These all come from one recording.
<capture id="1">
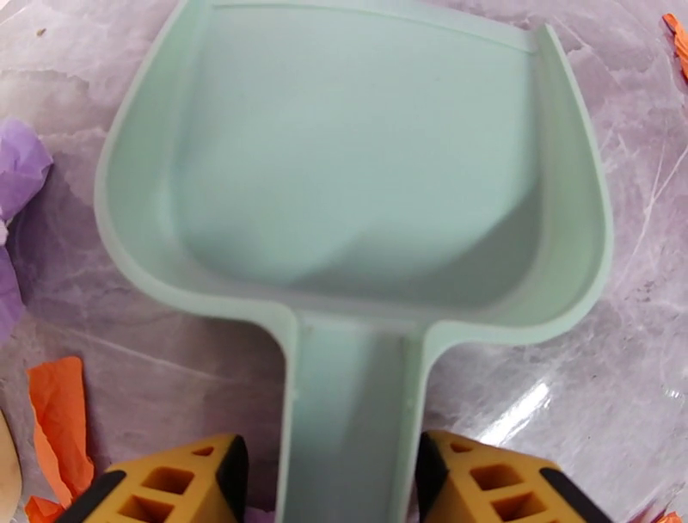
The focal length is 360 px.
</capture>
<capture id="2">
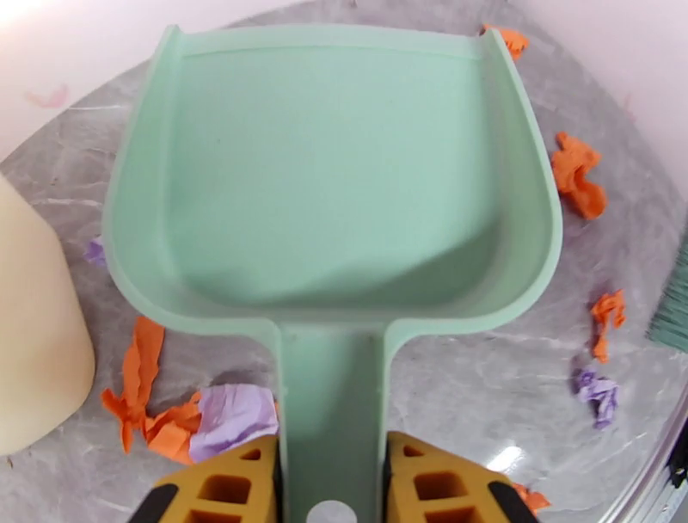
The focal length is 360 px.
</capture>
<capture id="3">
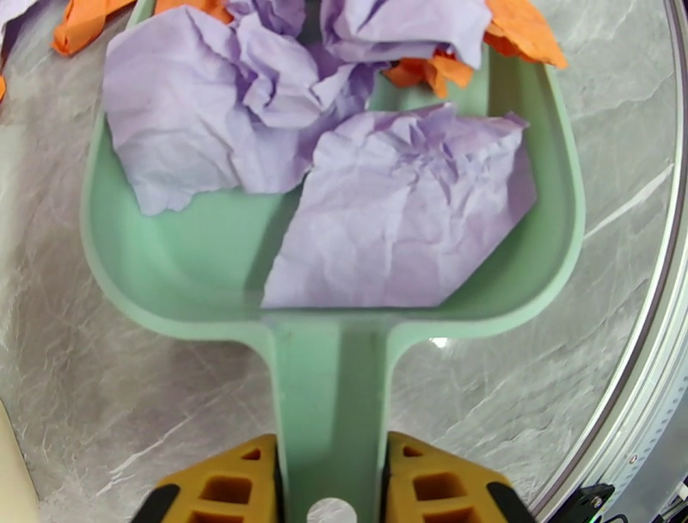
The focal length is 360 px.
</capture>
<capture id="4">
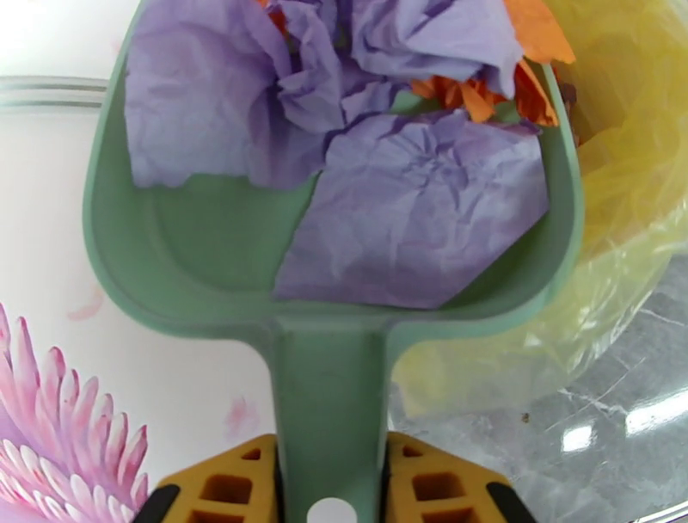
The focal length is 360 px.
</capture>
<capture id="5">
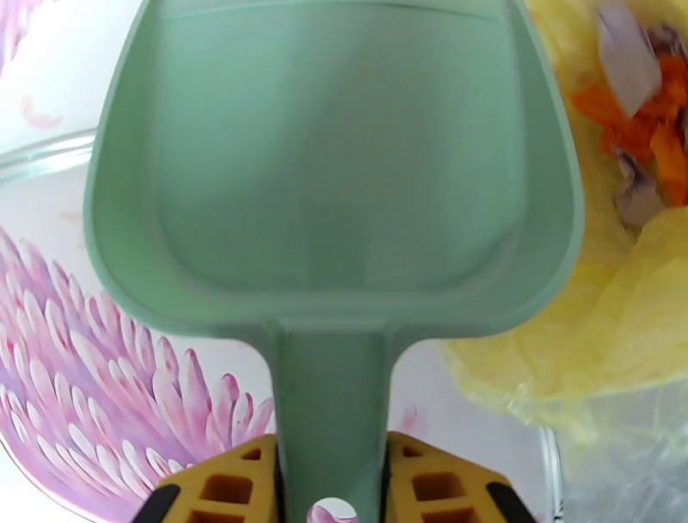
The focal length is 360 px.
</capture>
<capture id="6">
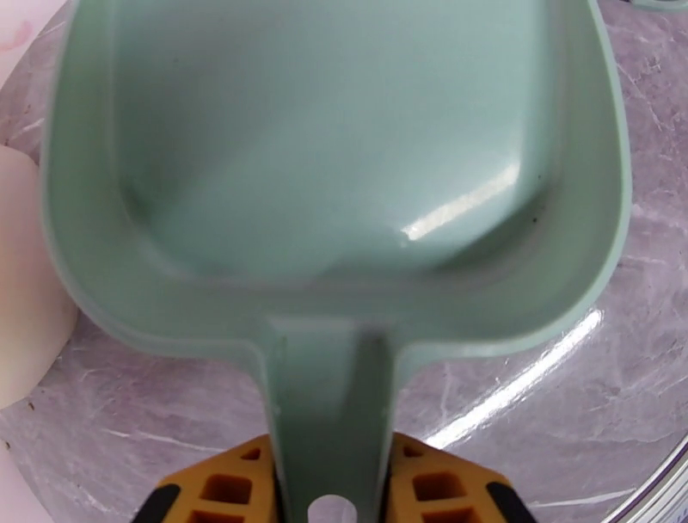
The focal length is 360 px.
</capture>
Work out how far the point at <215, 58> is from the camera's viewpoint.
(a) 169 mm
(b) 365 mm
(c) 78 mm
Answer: c
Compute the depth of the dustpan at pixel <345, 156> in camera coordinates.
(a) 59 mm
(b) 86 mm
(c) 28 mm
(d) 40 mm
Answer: b
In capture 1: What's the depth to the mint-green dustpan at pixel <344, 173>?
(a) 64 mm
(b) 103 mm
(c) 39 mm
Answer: b
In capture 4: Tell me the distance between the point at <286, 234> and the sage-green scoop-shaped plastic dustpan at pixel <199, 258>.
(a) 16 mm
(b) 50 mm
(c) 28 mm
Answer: c
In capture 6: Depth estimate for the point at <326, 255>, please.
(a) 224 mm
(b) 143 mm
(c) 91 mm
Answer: c
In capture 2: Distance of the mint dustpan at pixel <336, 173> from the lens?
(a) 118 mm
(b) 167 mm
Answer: a
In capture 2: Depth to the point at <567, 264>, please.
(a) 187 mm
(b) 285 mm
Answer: b
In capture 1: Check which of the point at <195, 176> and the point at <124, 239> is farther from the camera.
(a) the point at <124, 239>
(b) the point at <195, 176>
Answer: b
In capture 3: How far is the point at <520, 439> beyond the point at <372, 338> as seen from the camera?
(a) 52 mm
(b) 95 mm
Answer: b
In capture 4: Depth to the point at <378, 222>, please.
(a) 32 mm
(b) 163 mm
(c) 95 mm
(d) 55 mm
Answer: c
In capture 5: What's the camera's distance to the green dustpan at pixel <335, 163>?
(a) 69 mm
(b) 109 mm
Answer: b
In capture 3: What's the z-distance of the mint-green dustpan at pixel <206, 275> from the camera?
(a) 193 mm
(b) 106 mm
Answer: b
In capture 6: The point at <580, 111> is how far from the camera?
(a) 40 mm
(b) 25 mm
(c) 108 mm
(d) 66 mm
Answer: d
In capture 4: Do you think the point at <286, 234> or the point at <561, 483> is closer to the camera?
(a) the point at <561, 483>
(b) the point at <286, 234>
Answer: b
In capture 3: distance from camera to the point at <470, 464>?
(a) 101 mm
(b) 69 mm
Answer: b
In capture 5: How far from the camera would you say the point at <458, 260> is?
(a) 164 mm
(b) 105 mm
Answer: b
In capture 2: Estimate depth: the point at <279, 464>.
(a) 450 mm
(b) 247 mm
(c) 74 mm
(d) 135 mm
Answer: c
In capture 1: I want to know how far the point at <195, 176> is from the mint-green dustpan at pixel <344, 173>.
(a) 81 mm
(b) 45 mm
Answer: b
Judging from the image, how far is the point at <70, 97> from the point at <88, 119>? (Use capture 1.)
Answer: 22 mm
